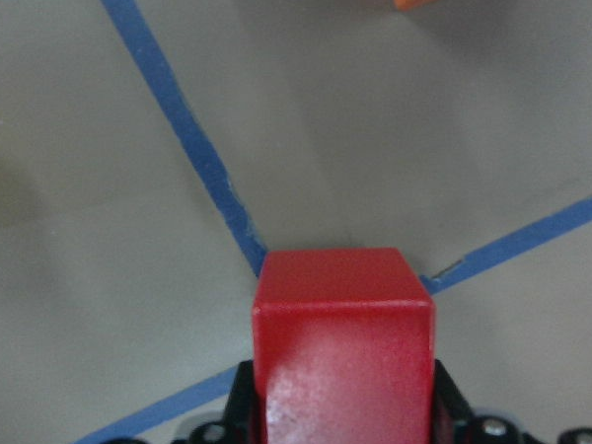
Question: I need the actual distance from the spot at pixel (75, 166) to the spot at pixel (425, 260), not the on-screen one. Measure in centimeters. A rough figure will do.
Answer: 14 cm

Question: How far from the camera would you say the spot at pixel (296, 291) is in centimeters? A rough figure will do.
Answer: 13 cm

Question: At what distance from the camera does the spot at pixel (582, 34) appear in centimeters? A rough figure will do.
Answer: 17 cm

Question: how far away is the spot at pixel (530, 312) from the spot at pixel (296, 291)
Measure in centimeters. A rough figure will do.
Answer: 12 cm

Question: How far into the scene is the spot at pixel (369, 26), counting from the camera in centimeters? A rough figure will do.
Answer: 16 cm

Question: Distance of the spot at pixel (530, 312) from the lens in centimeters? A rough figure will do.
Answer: 20 cm

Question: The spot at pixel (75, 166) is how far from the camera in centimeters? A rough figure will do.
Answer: 18 cm

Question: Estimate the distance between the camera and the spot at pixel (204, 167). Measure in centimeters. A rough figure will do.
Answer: 18 cm

